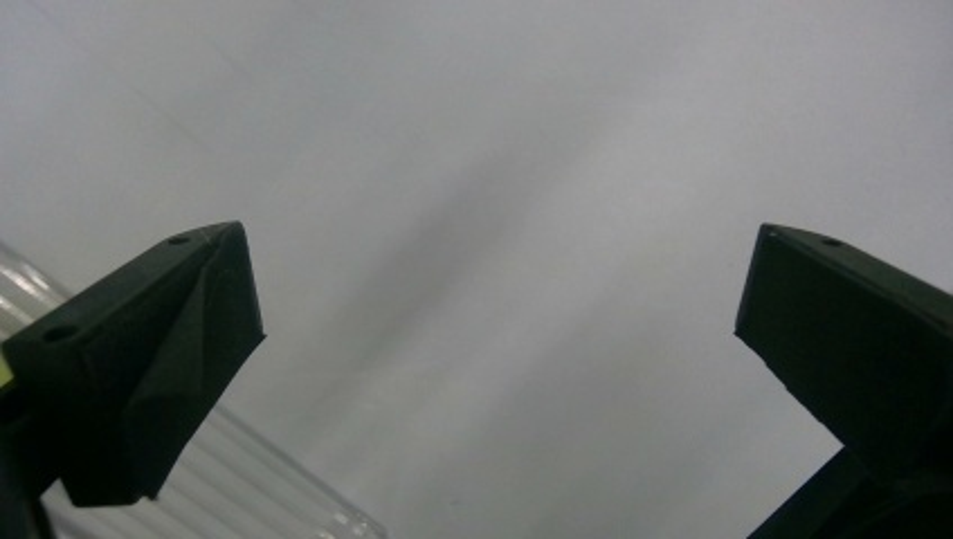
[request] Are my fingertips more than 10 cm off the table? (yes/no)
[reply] No.
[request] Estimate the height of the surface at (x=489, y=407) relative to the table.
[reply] It's 0.0 cm up.
